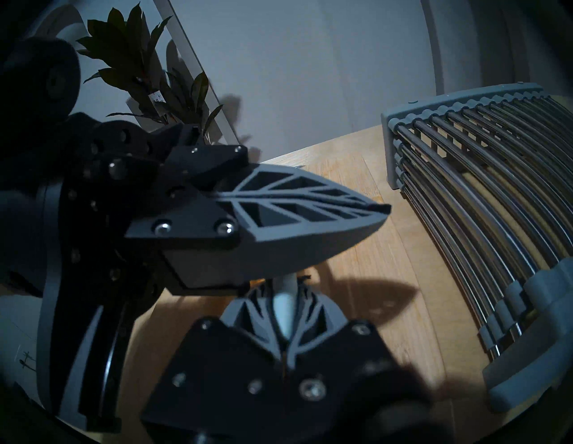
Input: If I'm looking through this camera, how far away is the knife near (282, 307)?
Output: The camera is 8.6 centimetres from the knife near (282, 307).
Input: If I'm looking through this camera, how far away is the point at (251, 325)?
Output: The camera is 8.2 centimetres from the point at (251, 325).
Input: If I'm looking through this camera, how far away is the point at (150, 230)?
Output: The camera is 6.4 centimetres from the point at (150, 230).
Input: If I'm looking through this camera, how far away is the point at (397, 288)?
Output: The camera is 15.0 centimetres from the point at (397, 288).
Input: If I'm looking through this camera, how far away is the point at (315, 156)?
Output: The camera is 38.7 centimetres from the point at (315, 156).
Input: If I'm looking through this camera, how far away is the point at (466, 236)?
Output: The camera is 12.5 centimetres from the point at (466, 236).
